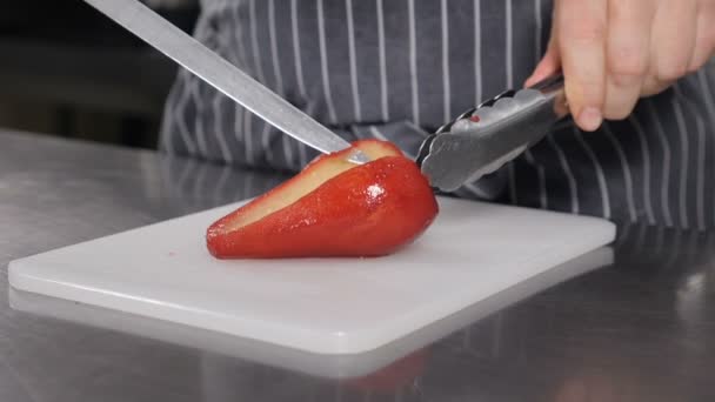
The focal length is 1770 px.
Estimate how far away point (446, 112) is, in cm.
104.7
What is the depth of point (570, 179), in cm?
102.7
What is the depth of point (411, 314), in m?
0.735
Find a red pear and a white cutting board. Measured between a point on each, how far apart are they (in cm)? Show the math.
Red pear: at (333, 210), depth ≈ 79.7 cm
White cutting board: at (315, 283), depth ≈ 77.4 cm
Difference in the image plane ≈ 3.3 cm
Depth difference = 79.7 - 77.4 = 2.3 cm
Distance = √(difference in the image plane² + depth difference²) = √(3.3² + 2.3²) = 4.0 cm
